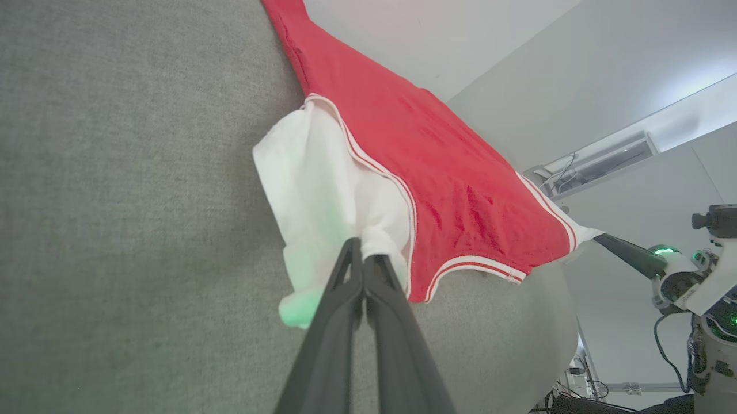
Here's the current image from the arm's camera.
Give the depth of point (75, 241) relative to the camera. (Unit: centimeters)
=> Around 12.7 cm.
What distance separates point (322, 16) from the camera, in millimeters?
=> It's 475 mm away.
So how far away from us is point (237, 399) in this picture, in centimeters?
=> Estimated at 15.0 cm.
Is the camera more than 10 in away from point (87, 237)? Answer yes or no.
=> no
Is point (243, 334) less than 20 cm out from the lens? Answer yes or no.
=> yes
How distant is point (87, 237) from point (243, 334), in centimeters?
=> roughly 9.2 cm
